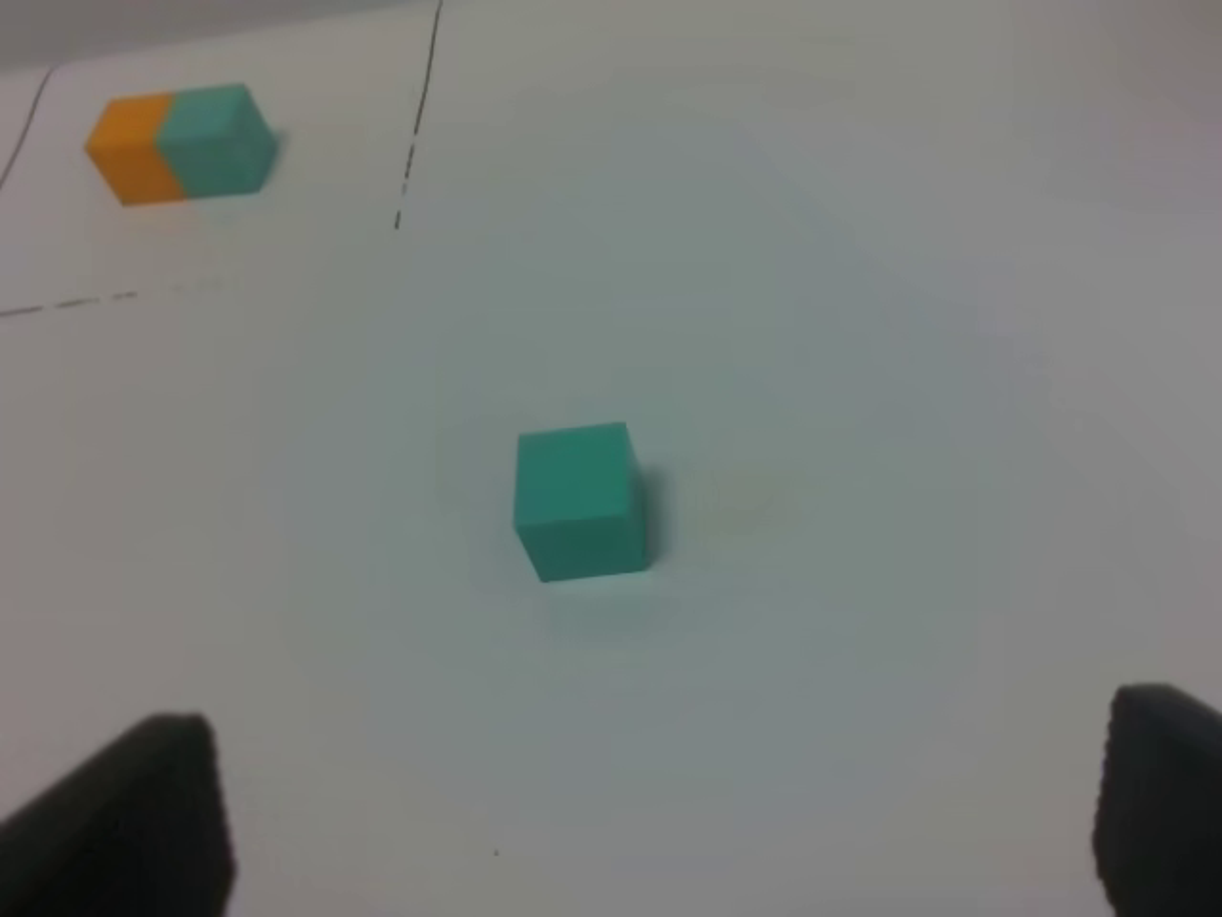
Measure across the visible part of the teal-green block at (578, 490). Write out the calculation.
Real size ≈ 5.6 cm
Endpoints: (571, 428), (589, 575)
Apparent size = √((589 - 571)² + (575 - 428)²) = 148 px
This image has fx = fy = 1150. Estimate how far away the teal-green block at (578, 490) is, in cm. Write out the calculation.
Depth = focal length · real size / apparent size = 1150 · 5.6 / 148 = 43.5 cm
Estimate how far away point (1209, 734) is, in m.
0.102
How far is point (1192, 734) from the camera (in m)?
0.103
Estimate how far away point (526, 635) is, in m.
0.428
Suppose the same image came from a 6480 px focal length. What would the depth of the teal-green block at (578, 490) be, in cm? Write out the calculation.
Depth = focal length · real size / apparent size = 6480 · 5.6 / 148 = 245.2 cm
